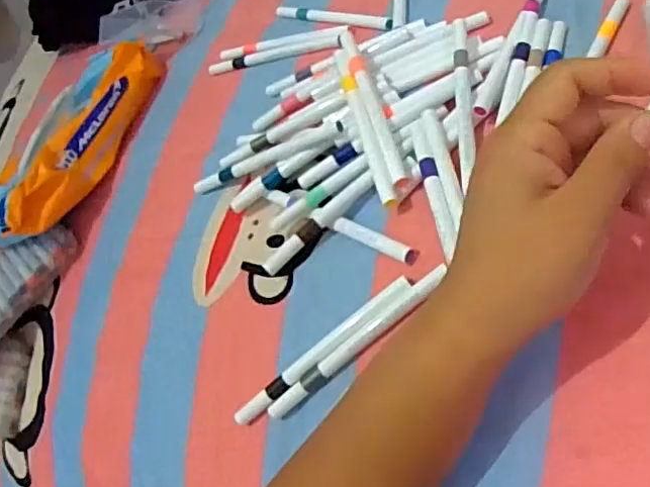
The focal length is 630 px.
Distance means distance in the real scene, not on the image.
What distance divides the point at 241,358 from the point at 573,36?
0.288 meters

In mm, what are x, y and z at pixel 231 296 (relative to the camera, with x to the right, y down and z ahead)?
(-61, 32, 404)

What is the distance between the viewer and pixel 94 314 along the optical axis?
1.559ft

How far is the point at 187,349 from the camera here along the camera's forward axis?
1.330 feet

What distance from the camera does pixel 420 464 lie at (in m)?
0.247

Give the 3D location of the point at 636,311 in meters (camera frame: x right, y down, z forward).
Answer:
(0.144, 0.030, 0.264)

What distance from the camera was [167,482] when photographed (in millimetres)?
383

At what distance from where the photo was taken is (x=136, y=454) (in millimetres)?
403

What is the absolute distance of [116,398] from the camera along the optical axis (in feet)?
1.389

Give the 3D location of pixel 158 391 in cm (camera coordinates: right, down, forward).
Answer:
(-11.6, 9.1, 40.5)

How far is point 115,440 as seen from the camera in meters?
0.415

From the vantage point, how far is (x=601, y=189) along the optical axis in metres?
0.213

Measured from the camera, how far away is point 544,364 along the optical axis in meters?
0.282
